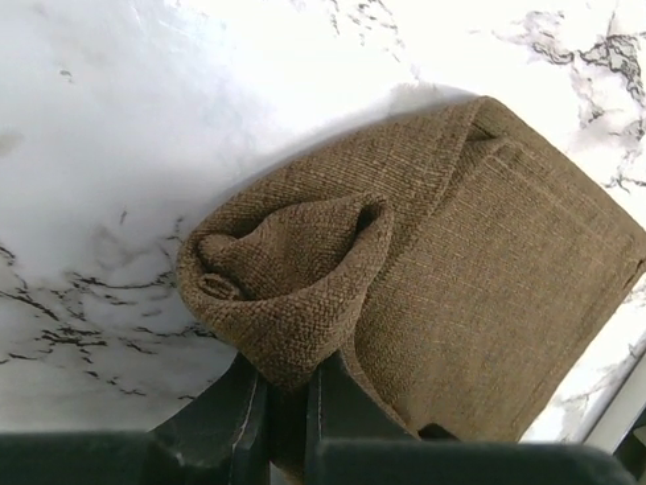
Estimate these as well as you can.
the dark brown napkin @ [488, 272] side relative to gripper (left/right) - right
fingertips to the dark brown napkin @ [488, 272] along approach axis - 4 cm
